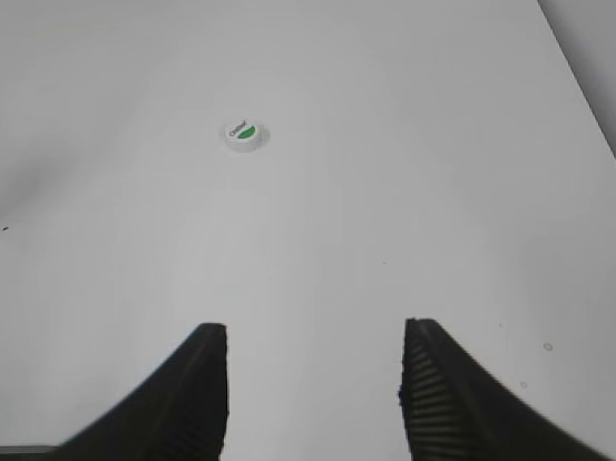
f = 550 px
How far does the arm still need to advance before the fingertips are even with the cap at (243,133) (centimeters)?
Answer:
The cap at (243,133): 36.9 cm.
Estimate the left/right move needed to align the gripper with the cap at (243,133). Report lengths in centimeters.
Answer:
5.7 cm to the left, more or less.
